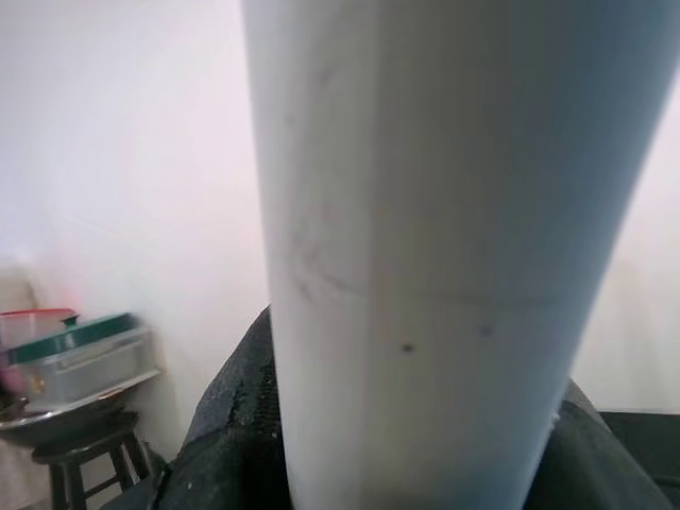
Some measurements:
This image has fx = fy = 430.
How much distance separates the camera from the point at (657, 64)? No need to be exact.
It's about 2 inches away.
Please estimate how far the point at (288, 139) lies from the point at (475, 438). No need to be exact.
They're about 2 inches apart.
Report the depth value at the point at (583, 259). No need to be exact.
Depth: 2 inches.
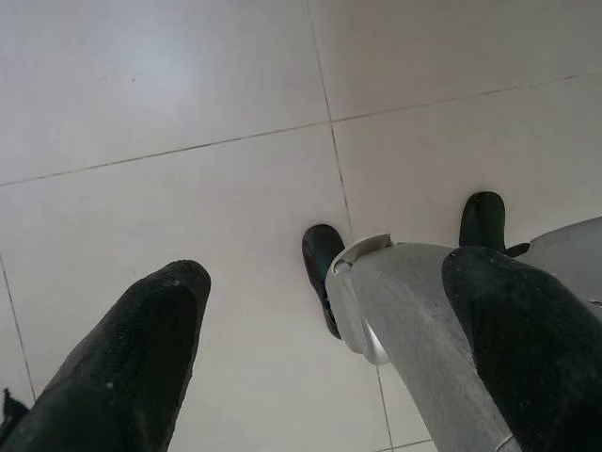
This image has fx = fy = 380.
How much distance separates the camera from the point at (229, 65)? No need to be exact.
It's about 24 inches away.
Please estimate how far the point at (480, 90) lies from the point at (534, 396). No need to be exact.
They're about 26 inches apart.
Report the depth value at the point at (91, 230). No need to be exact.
Depth: 25 inches.
